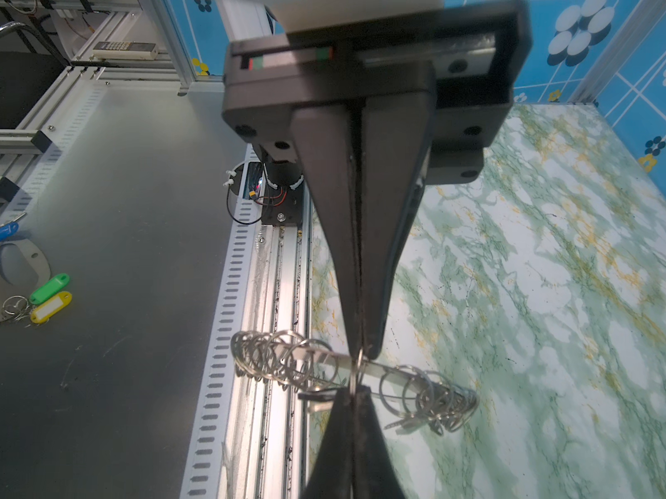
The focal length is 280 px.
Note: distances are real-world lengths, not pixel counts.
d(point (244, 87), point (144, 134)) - 62cm.
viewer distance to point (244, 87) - 10cm.
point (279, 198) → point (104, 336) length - 31cm.
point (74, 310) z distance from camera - 41cm.
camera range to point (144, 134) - 59cm.
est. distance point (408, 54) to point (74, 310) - 52cm.
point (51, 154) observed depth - 56cm.
